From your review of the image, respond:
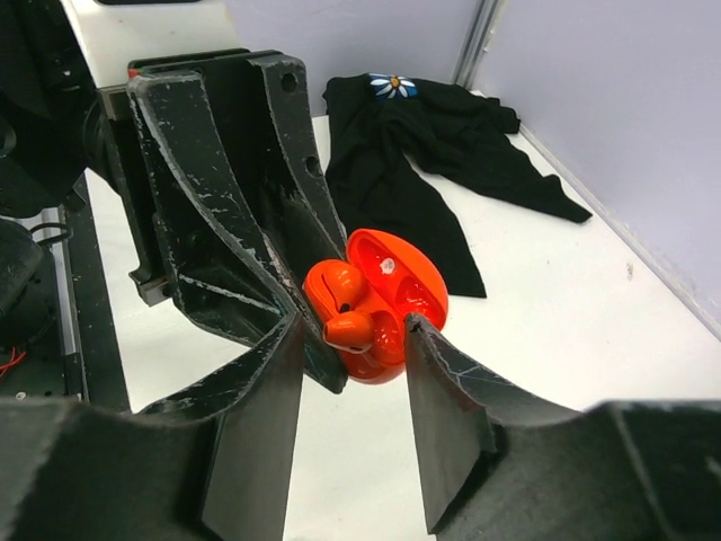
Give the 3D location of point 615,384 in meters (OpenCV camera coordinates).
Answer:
(0.305, 0.135, 0.521)

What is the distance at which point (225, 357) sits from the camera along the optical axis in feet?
1.565

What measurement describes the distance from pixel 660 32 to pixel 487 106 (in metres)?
0.272

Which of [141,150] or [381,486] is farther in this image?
[381,486]

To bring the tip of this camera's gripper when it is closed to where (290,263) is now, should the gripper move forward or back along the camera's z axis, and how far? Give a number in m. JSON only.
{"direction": "forward", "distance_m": 0.046}

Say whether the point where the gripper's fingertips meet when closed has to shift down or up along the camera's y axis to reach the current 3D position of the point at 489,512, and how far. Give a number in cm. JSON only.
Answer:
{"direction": "down", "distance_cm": 1.9}

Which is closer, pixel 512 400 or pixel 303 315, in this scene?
pixel 512 400

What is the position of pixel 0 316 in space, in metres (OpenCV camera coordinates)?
(-0.308, 0.038, 0.372)

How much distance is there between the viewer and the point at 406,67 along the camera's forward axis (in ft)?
2.626

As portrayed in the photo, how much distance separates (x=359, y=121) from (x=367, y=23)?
18.7cm

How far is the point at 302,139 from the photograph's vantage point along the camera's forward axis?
0.572 ft

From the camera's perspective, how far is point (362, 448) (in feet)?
1.447

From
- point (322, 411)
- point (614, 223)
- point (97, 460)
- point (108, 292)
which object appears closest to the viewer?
point (97, 460)

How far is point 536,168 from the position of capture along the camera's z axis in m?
0.732

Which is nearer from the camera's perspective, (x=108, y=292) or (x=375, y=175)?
(x=108, y=292)

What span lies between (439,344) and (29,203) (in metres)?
0.237

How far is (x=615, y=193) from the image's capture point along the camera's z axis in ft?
2.181

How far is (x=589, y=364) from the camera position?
1.747 ft

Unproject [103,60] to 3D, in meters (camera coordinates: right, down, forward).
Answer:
(-0.084, -0.069, 0.143)

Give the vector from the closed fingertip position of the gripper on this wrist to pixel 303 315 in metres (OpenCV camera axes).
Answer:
(-0.018, -0.002, 0.006)

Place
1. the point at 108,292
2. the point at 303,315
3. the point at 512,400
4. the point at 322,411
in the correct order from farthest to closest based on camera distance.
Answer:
1. the point at 108,292
2. the point at 322,411
3. the point at 303,315
4. the point at 512,400

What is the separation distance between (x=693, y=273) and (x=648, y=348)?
13.5 cm

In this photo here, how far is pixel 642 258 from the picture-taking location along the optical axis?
0.644 m

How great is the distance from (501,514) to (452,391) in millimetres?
25

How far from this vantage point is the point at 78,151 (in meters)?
0.215

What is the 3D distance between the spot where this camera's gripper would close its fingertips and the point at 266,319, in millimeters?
40
